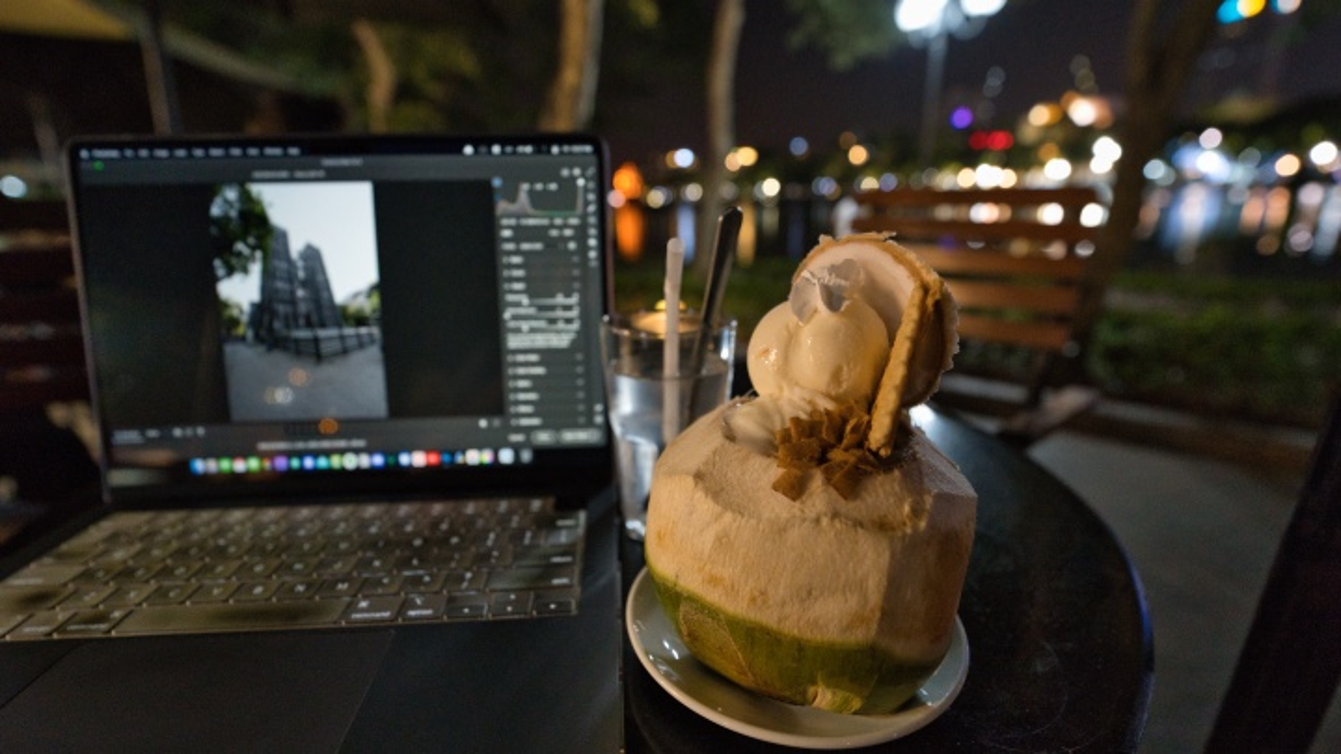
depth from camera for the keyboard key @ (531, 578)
40.9 cm.
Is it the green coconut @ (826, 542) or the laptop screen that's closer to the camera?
The green coconut.
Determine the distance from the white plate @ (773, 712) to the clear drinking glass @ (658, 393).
20.0 cm.
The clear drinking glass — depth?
45.9 cm.
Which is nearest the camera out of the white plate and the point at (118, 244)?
The white plate.
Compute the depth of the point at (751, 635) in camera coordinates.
29.0 cm.
